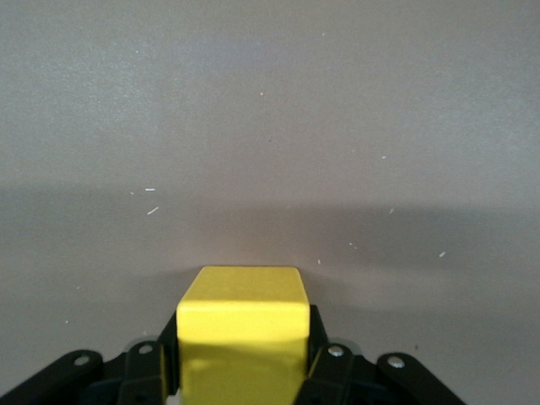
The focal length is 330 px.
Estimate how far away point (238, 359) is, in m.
0.123
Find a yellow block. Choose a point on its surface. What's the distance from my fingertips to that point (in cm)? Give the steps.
Where the fingertips would meet: at (250, 322), depth ≈ 16.4 cm
Yellow block: at (242, 316), depth ≈ 12.2 cm
Forward = object depth - fingertip depth = 12.2 - 16.4 = -4.2 cm
Right of the fingertips ≈ 0.0 cm
Down from the fingertips ≈ -1.7 cm
Total distance = √(forward² + right² + down²) = √((-4.2)² + 0.0² + (-1.7)²) = 4.5 cm
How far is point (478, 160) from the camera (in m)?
0.158
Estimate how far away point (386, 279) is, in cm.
16.7
